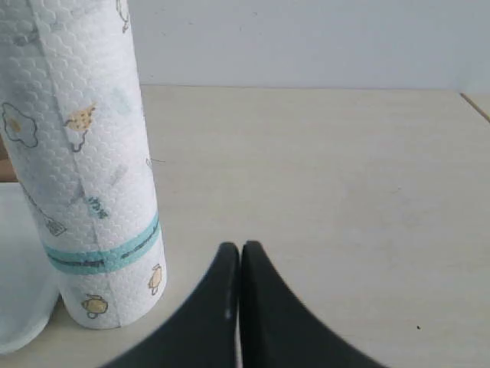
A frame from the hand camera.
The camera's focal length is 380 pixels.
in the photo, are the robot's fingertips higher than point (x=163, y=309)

yes

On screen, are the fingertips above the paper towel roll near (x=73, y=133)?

no

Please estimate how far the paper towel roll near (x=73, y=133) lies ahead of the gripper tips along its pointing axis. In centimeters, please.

10 cm

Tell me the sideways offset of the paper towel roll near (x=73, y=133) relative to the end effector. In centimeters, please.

9 cm to the left

